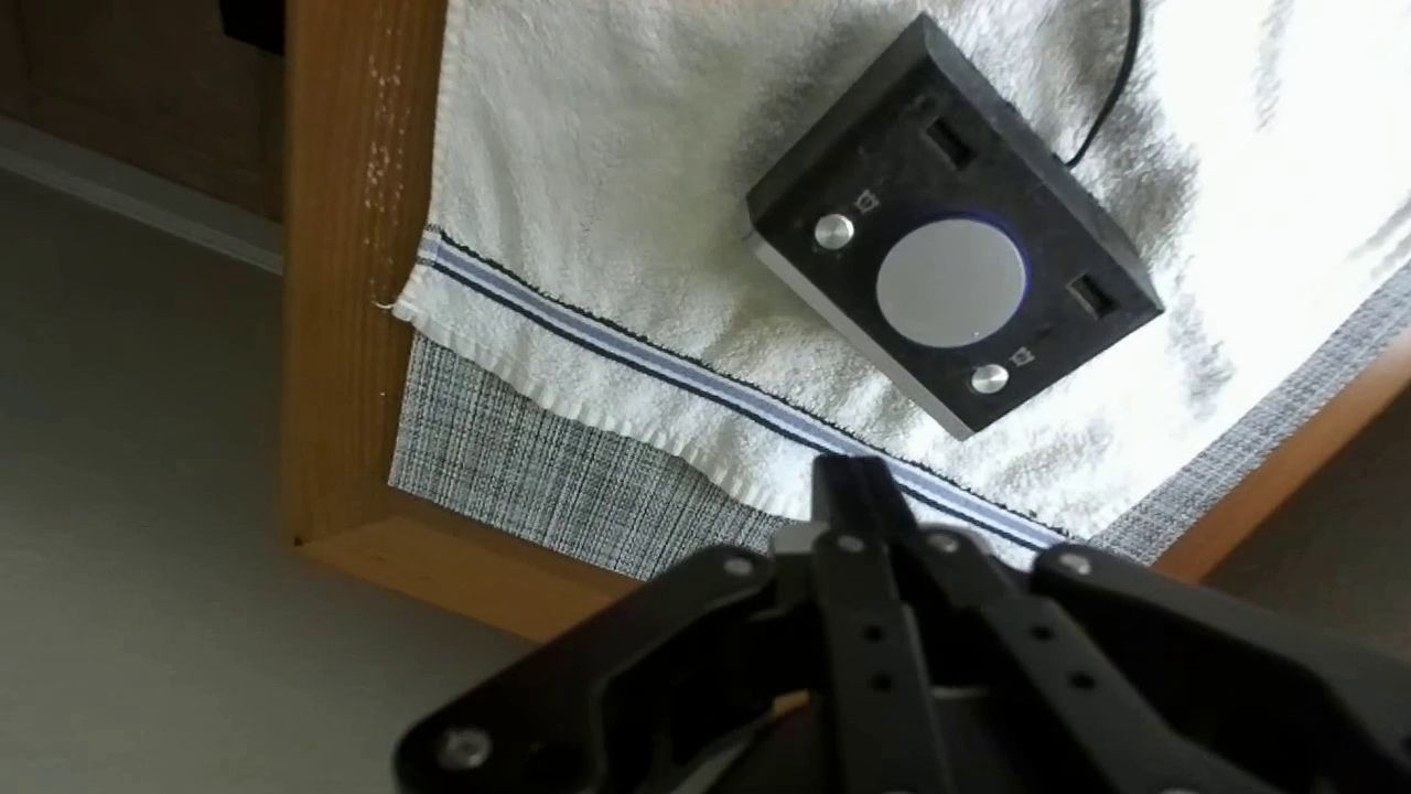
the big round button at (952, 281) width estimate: 40 mm
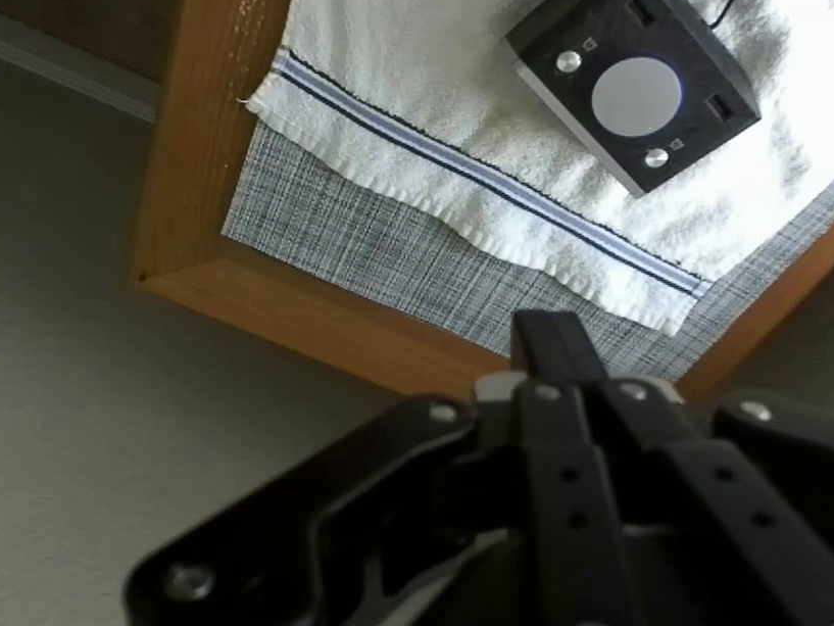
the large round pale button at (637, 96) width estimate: 40 mm
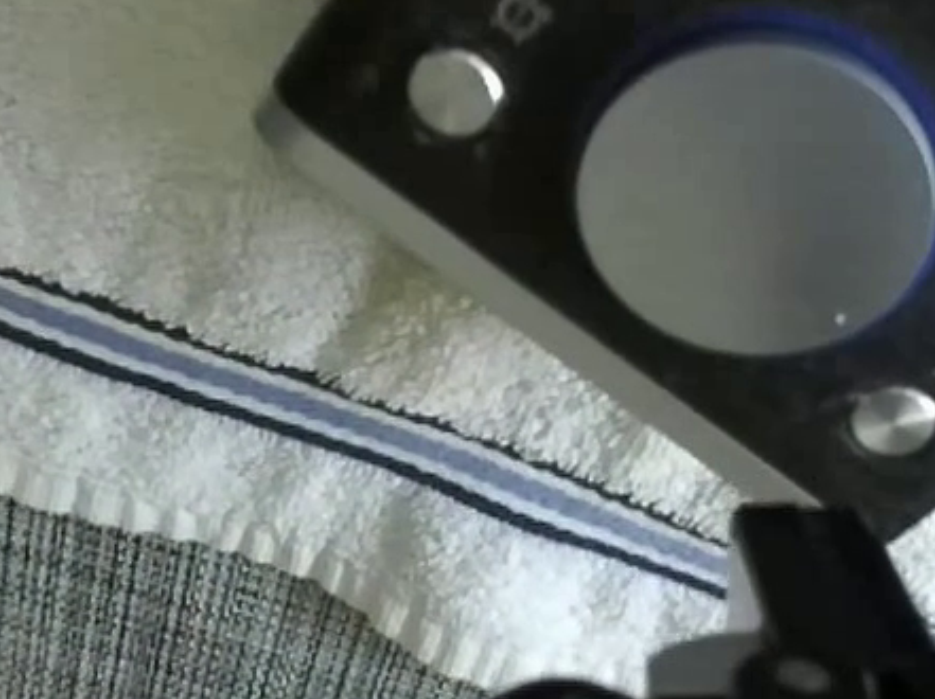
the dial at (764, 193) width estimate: 39 mm
